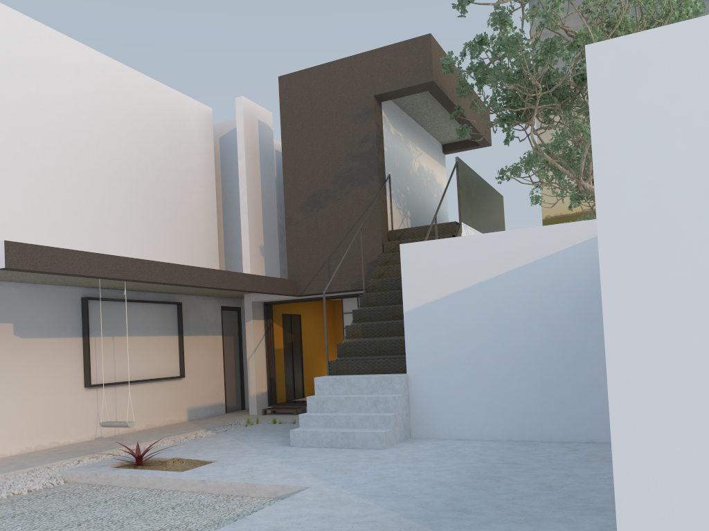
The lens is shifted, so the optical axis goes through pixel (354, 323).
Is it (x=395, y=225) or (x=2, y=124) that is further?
(x=395, y=225)

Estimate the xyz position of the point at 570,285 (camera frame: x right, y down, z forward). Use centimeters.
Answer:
(222, -39, 627)

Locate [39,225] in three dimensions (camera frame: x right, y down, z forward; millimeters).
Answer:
(-4213, -1307, 8184)

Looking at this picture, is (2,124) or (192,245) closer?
(2,124)

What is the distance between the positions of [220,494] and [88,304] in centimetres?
481

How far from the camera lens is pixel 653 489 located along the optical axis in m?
2.31

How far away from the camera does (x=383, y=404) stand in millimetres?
6784

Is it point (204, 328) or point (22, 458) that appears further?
point (204, 328)

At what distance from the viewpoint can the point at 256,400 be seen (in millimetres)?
10938

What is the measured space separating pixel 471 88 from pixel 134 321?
617cm

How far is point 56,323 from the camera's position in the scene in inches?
327

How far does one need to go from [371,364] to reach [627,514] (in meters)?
5.18

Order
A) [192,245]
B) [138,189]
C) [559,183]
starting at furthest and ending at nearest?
[559,183] → [192,245] → [138,189]

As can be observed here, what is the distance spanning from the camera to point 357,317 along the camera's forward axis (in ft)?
27.5

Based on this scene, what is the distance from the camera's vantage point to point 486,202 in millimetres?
11016

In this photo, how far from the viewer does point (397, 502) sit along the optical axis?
13.9 feet

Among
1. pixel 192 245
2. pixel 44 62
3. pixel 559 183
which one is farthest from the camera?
pixel 559 183

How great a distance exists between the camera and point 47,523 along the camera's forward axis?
4.56 meters

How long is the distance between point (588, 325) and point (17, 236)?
7014mm

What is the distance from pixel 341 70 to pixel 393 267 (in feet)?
11.5

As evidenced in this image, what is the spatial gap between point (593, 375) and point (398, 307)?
9.07 feet

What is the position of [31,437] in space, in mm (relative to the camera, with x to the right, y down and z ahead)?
(-4166, 1474, 7885)

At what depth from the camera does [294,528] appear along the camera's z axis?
373 centimetres
